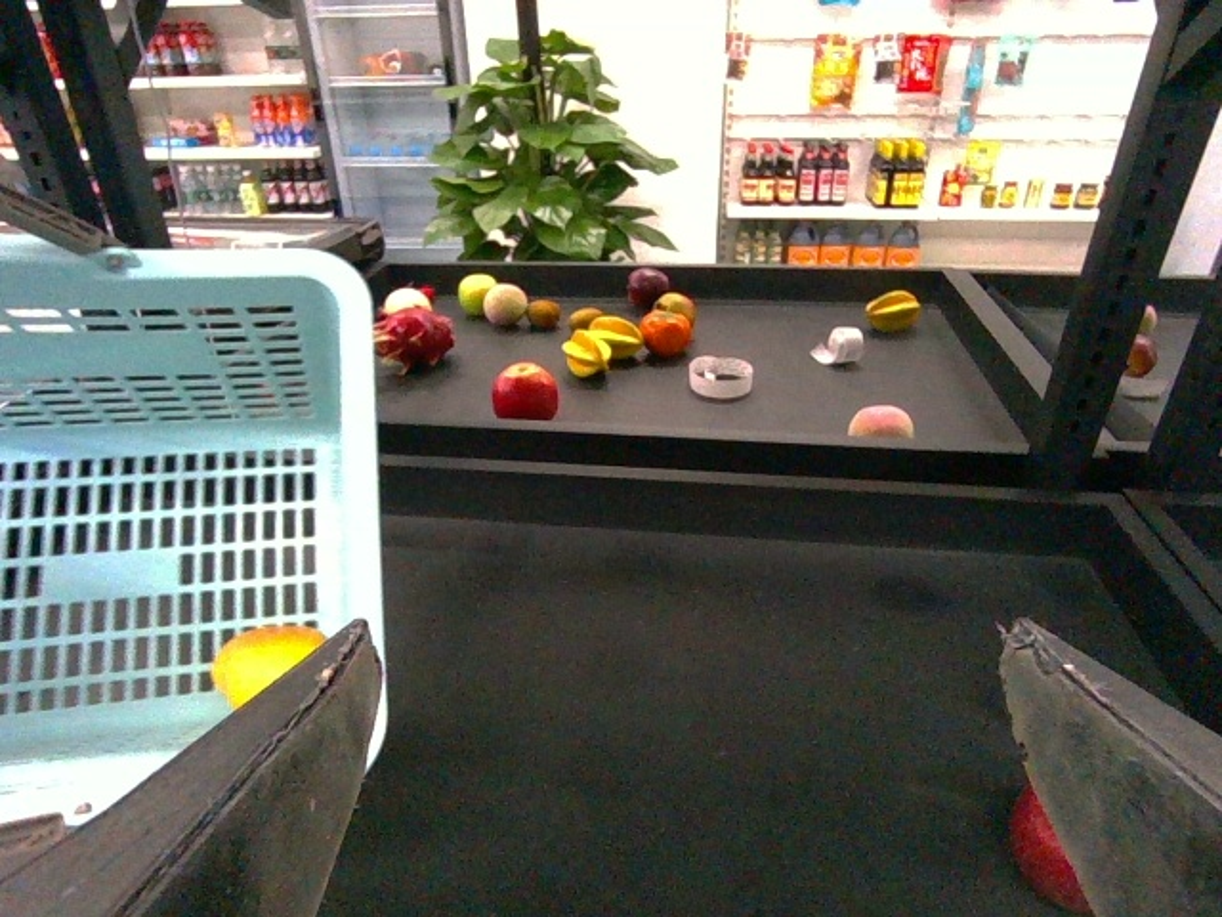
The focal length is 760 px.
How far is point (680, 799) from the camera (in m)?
0.561
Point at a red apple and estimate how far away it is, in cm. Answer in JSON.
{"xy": [527, 392], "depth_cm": 105.6}
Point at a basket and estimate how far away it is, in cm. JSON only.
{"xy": [172, 554], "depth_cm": 52.4}
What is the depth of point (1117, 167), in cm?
64.2
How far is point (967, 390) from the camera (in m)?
1.133
